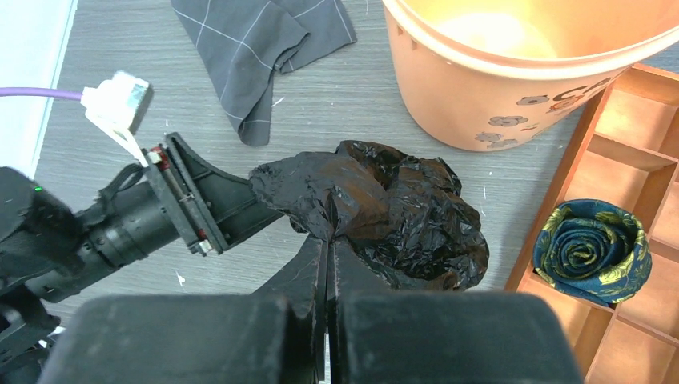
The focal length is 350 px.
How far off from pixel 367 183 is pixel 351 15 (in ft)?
1.429

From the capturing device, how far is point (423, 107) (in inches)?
14.34

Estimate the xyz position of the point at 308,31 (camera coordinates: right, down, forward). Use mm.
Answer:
(-39, -243, 509)

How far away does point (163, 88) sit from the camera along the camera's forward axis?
1.838 ft

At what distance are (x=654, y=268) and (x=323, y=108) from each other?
1.432 feet

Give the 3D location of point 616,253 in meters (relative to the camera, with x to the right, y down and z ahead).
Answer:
(0.264, 0.053, 0.321)

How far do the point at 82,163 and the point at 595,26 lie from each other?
73.9cm

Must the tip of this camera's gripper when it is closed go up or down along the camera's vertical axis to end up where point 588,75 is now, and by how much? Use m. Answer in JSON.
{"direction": "up", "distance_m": 0.091}

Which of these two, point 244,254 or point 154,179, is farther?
point 244,254

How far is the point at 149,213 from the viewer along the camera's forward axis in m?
0.270

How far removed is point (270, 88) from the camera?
514 mm

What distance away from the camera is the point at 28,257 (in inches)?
8.22

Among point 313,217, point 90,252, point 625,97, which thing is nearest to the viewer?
point 313,217

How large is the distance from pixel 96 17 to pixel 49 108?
185 millimetres

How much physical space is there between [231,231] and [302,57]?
32.3 cm

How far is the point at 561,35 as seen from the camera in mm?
414

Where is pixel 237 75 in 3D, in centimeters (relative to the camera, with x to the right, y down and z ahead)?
(-14.1, -17.5, 50.0)

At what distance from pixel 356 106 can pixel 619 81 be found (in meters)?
0.312

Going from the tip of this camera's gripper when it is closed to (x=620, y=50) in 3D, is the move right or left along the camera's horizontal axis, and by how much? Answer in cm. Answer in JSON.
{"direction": "right", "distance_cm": 16.2}

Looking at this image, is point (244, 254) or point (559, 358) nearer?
point (559, 358)

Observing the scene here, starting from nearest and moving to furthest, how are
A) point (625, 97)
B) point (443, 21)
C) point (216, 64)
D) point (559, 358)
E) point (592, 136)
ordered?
point (559, 358)
point (592, 136)
point (625, 97)
point (443, 21)
point (216, 64)

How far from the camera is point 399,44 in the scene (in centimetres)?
28.6

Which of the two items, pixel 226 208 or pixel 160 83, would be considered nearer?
pixel 226 208

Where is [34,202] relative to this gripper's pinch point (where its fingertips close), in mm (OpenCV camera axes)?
(-172, -14, 49)

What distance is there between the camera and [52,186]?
22.77 inches

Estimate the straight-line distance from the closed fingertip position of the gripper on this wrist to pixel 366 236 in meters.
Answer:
0.018

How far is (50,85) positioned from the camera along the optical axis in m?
0.617
